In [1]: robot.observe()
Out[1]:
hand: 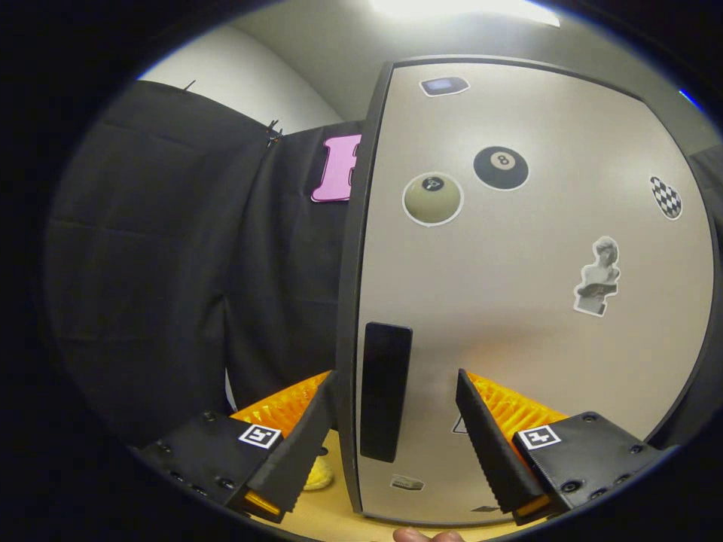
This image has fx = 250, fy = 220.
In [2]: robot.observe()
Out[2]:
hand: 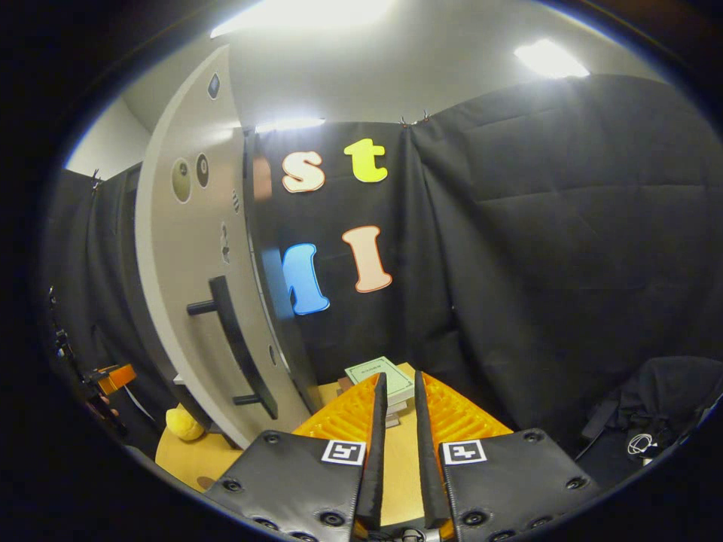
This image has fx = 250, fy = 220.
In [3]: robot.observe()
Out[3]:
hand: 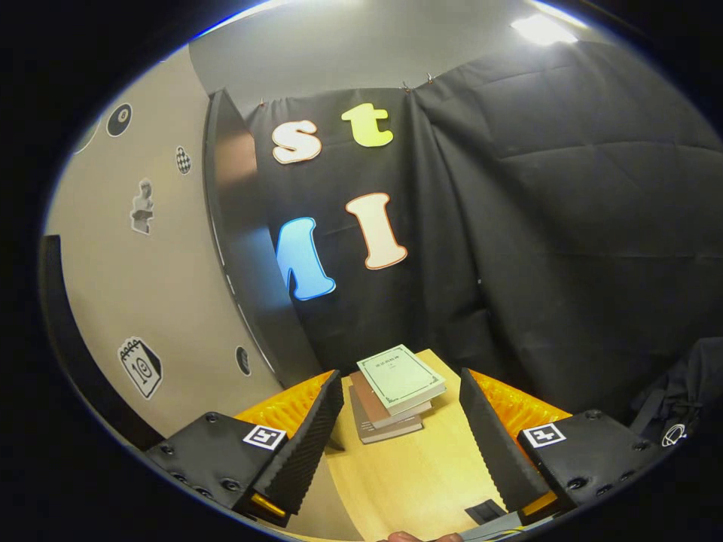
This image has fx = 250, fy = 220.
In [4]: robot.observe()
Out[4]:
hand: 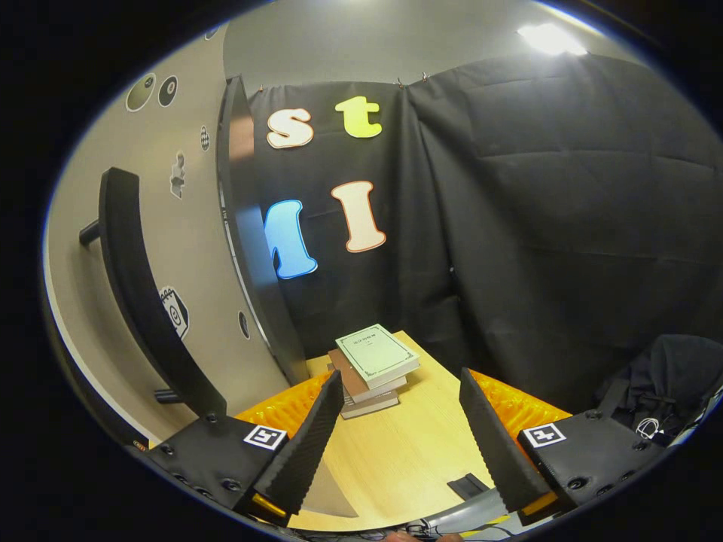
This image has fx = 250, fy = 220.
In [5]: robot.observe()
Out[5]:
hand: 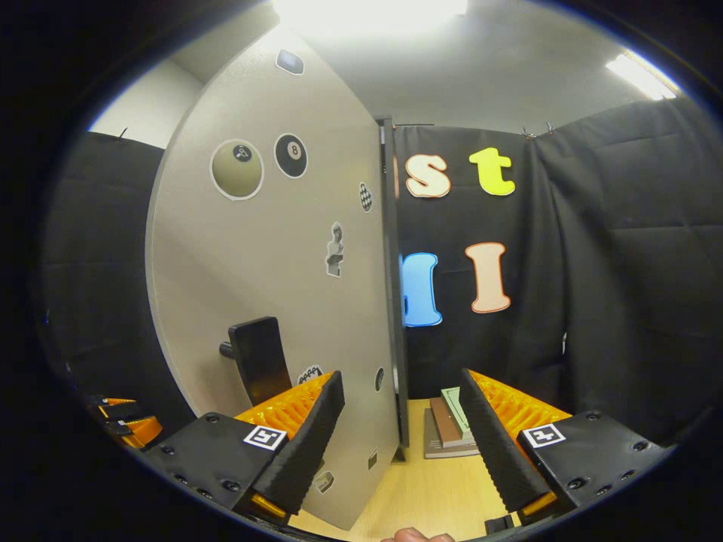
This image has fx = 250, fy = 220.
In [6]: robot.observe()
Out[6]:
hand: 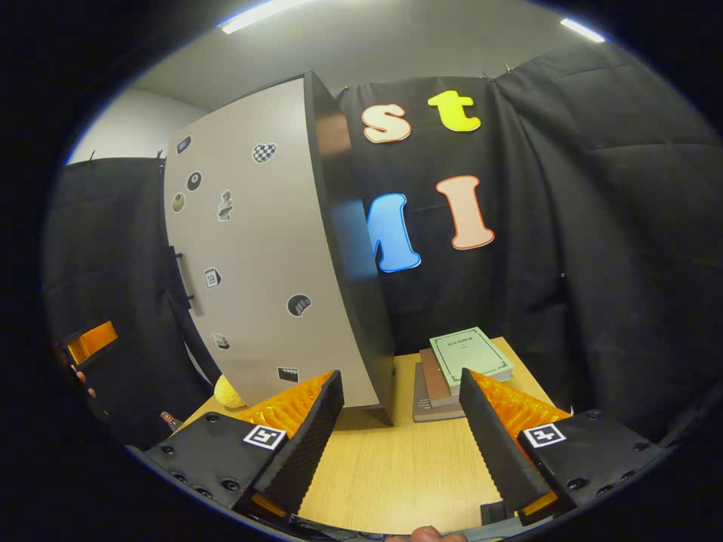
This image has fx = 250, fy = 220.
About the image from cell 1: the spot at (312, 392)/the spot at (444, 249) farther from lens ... The spot at (444, 249)
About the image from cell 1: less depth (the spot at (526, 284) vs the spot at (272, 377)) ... The spot at (526, 284)
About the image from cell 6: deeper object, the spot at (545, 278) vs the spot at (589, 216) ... The spot at (545, 278)
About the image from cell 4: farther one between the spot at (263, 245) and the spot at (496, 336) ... The spot at (496, 336)
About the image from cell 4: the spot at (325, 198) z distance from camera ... 86.0 centimeters
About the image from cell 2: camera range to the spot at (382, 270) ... 103.5 centimeters
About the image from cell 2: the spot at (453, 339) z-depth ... 95.6 centimeters
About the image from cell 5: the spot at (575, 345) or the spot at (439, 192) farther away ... The spot at (439, 192)
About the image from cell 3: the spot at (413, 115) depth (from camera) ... 84.3 centimeters
